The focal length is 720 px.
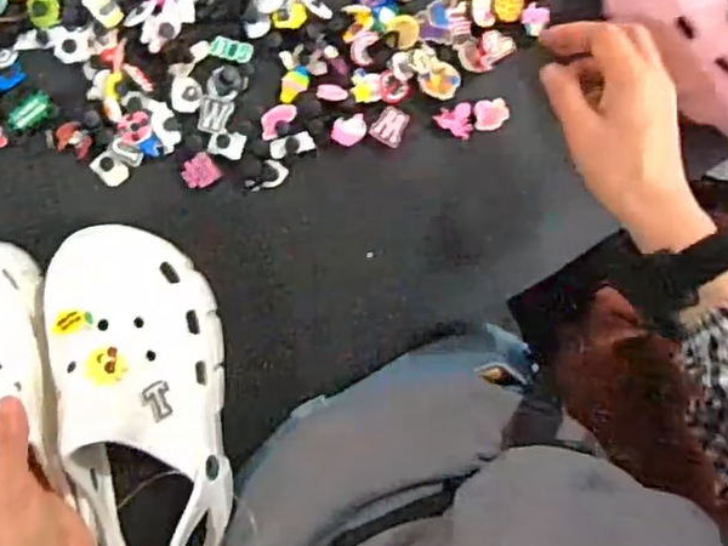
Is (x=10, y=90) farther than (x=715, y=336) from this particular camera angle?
Yes

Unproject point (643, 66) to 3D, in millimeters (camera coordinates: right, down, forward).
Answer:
(166, -126, 452)

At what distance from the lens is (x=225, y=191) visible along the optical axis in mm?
525

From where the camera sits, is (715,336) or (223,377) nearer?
(715,336)

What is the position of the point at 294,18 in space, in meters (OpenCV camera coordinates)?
(-0.054, -0.191, 0.526)

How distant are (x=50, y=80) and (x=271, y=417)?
0.299 meters

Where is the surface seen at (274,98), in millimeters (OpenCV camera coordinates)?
(-69, -131, 530)

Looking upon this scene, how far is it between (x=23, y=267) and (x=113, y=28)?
189 millimetres

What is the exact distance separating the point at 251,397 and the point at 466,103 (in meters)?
0.272

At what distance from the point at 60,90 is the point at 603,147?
0.377 metres

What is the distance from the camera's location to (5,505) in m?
0.396

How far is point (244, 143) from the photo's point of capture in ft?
1.729

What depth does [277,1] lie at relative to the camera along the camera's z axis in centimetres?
52.4

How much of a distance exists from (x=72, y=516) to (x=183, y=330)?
0.435ft

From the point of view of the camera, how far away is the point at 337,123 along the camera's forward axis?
0.538 meters

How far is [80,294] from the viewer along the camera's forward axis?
45.0cm

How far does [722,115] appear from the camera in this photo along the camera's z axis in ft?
1.699

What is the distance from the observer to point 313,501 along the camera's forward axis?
0.415 metres

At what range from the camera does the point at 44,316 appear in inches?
18.07

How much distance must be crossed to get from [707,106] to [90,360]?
0.446m
